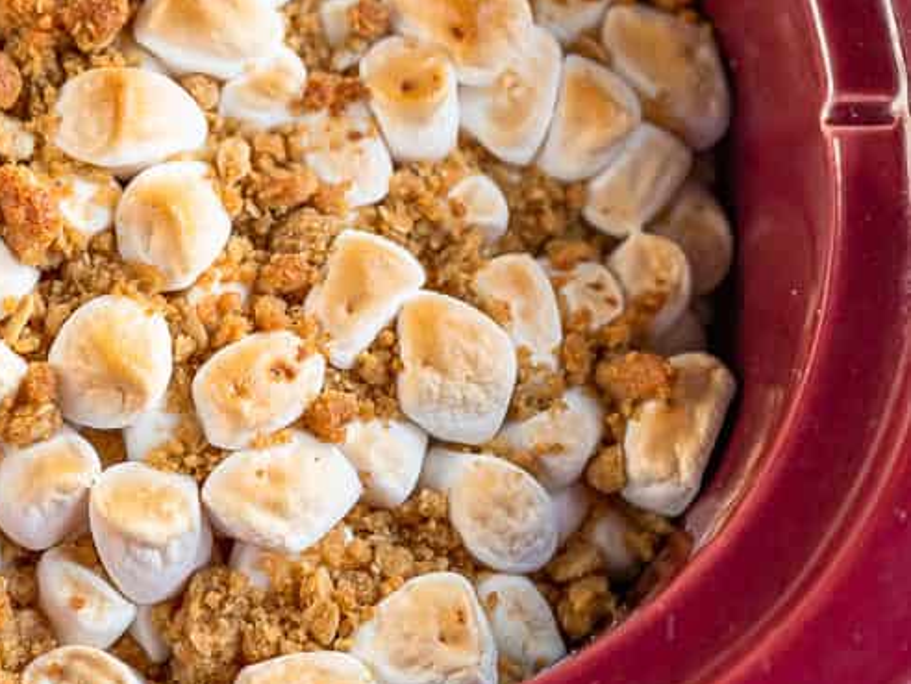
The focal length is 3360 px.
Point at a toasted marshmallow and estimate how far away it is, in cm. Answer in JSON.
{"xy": [676, 436], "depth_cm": 36.6}
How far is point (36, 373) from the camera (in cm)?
35.6
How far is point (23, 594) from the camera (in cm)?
36.0
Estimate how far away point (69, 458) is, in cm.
35.6
